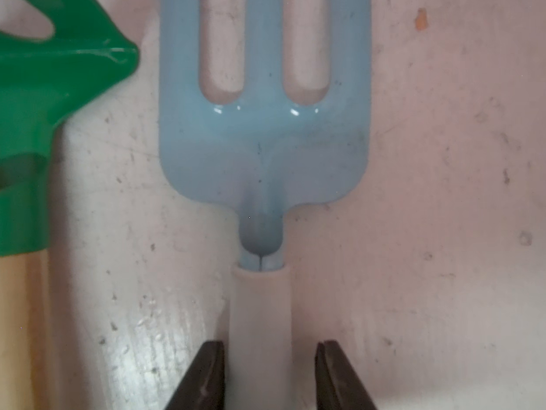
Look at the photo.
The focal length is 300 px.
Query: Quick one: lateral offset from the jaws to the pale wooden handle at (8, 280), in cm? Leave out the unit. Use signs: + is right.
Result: -7
